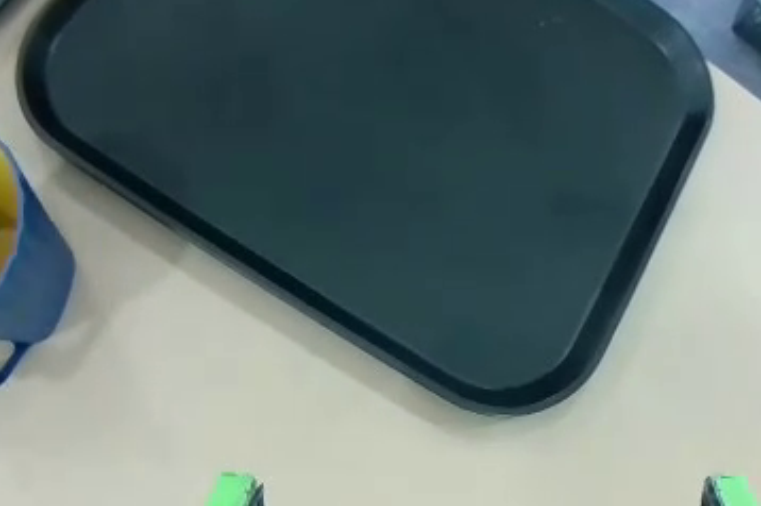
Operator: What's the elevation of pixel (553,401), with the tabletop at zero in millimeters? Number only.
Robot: 17
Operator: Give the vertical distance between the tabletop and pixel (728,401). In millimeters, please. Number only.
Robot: 0
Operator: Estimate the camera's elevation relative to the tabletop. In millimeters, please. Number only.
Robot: 372
